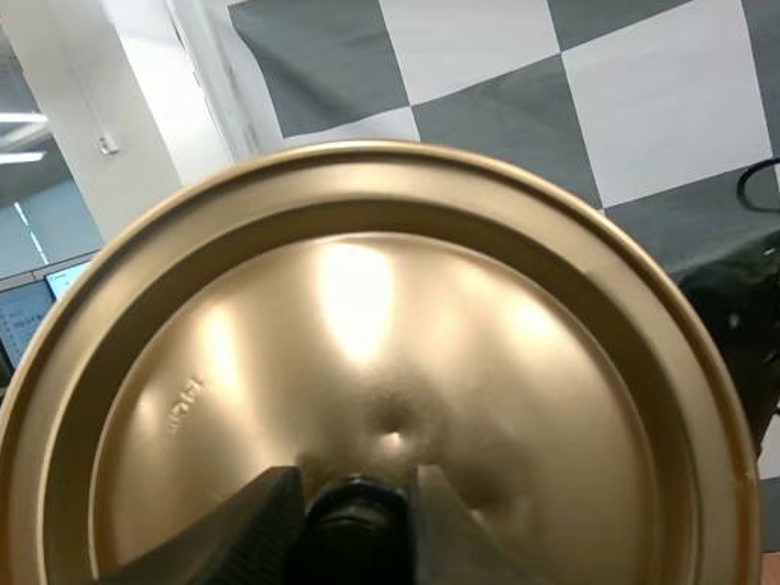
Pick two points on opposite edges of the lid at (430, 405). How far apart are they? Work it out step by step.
Physical size ≈ 17.4 cm
Edges: (27, 355), (750, 446)
Apparent size = √((750 − 27)² + (446 − 355)²) = 729 px
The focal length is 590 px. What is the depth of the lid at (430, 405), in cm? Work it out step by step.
Distance from the camera = focal length × physical size ÷ apparent size = 590 × 17.4 ÷ 729 = 14.1 cm
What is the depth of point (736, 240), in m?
0.57
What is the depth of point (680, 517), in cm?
13.8
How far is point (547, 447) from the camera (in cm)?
14.2
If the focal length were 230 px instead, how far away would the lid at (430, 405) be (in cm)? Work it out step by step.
Distance from the camera = focal length × physical size ÷ apparent size = 230 × 17.4 ÷ 729 = 5.5 cm
